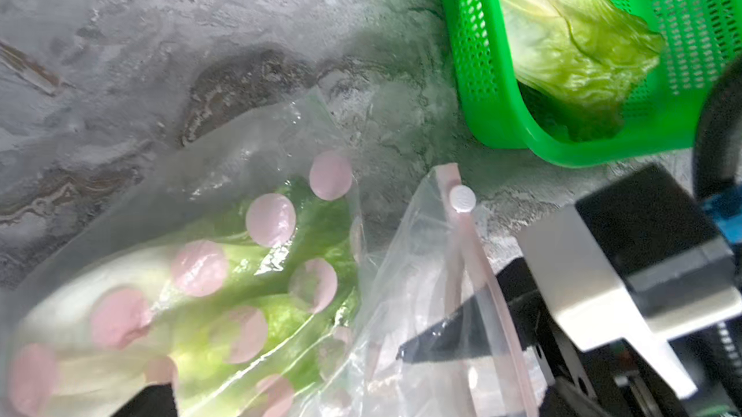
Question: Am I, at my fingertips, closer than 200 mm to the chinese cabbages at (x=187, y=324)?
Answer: yes

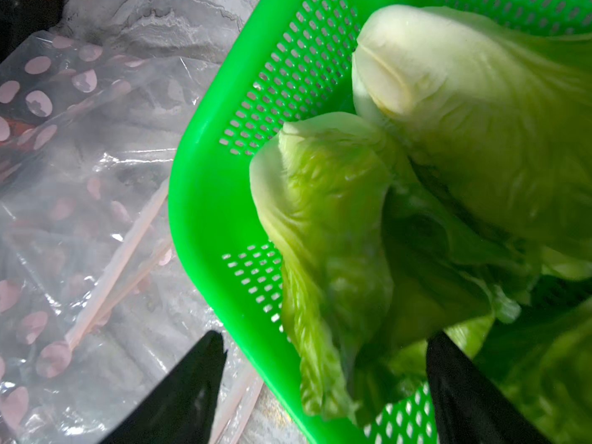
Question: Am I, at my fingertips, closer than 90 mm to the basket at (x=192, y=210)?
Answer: no

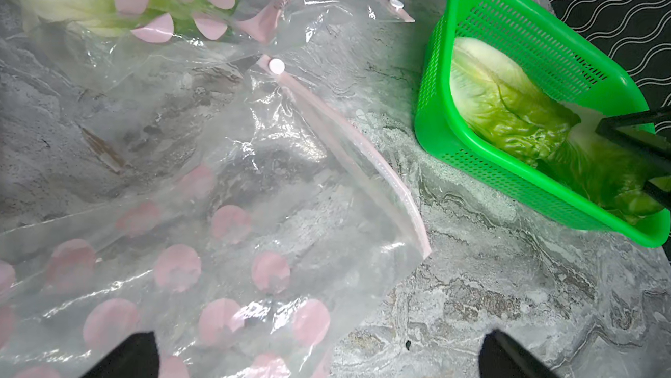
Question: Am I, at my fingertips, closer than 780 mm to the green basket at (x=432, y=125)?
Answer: yes

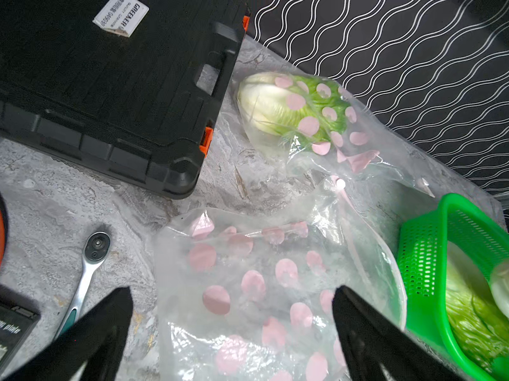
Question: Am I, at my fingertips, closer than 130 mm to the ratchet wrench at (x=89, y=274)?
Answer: no

